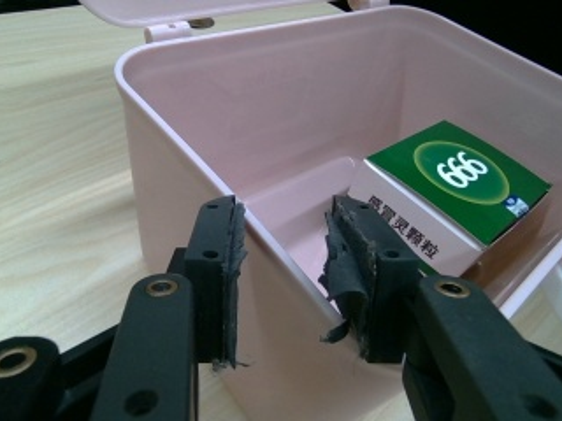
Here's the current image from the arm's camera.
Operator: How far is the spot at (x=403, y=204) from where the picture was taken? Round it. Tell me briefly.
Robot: About 0.21 m from the camera.
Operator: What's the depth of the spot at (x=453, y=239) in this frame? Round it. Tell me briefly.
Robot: Close to 0.20 m.
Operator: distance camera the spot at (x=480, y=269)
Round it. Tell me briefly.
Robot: I'd say 0.21 m.
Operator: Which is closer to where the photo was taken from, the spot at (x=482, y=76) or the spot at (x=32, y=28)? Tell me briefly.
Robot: That's the spot at (x=482, y=76).
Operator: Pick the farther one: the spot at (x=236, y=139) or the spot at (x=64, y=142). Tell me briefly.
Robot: Probably the spot at (x=64, y=142).
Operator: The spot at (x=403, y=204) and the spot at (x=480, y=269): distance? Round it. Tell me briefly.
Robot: Around 0.05 m.
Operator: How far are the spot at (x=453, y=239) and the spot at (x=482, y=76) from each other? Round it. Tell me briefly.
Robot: ~0.12 m
